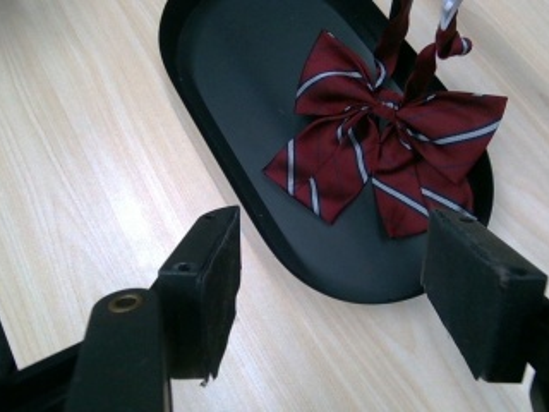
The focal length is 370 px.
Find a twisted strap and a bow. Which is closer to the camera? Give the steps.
Twisted strap: at (421, 71), depth ≈ 21.9 cm
Bow: at (388, 157), depth ≈ 25.4 cm
Compare the depths: 21.9 < 25.4
Answer: twisted strap
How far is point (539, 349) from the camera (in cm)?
6.8
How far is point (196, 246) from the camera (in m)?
0.080
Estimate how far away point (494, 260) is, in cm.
7.2
